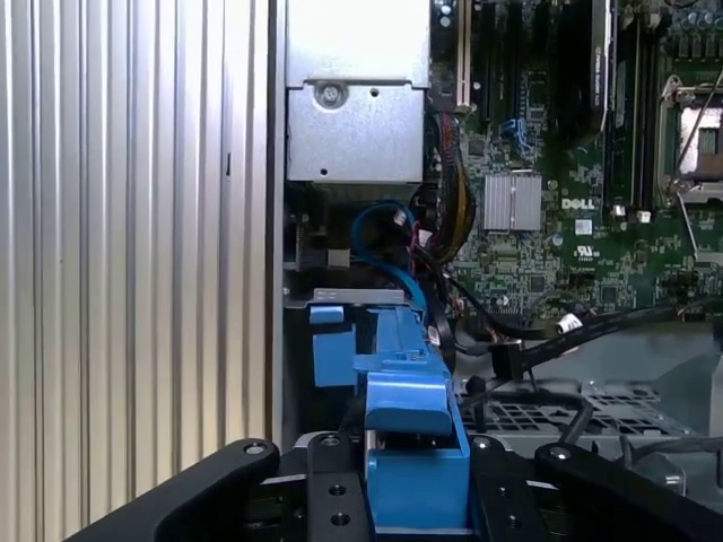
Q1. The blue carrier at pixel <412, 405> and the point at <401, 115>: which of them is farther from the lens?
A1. point at <401, 115>

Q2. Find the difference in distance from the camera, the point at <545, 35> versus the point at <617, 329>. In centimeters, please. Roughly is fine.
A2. 13

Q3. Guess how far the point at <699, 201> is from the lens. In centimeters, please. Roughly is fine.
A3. 34

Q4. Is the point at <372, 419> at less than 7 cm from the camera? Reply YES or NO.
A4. NO

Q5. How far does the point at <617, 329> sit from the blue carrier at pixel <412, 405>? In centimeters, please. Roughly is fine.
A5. 14

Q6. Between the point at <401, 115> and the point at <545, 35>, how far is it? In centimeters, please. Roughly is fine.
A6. 21

